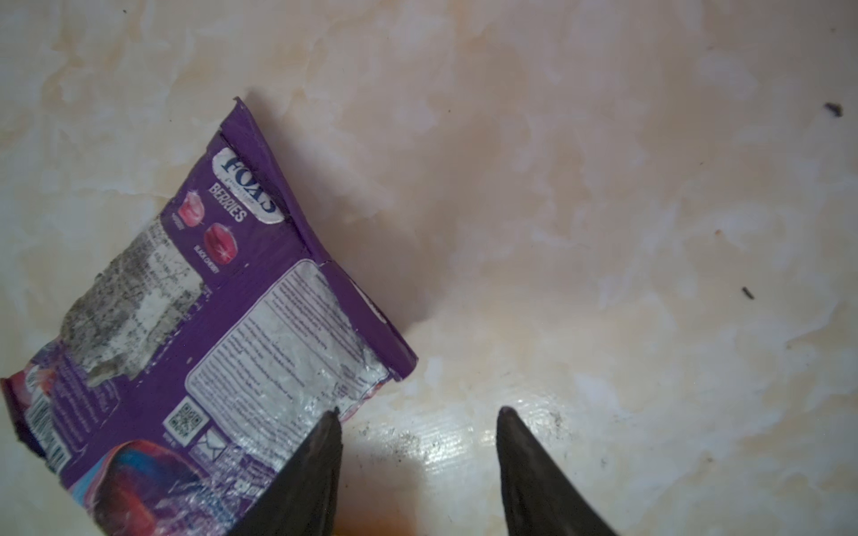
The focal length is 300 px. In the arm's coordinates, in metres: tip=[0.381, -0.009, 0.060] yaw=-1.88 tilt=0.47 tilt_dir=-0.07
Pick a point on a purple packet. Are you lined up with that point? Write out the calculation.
Purple packet: at (222, 315)
Spot straight below the gripper: (425, 367)
Offset right in the picture ≈ -0.075 m
Offset up in the picture ≈ 0.028 m
Picture right, in the arm's axes = (cos(yaw), sin(yaw)) = (cos(-1.88), sin(-1.88)) = (-0.304, -0.953)
Picture up, in the arm's axes = (-sin(yaw), cos(yaw)) = (0.953, -0.304)
Move = offset right * picture right + offset up * picture up = -0.075 * (-0.304, -0.953) + 0.028 * (0.953, -0.304) = (0.049, 0.063) m
New position = tip + move = (0.381, -0.009) + (0.049, 0.063) = (0.430, 0.054) m
Length of the move = sqrt(0.049^2 + 0.063^2) = 0.080 m
Lined up (within 0.02 m)? 0.080 >= 0.02, so no
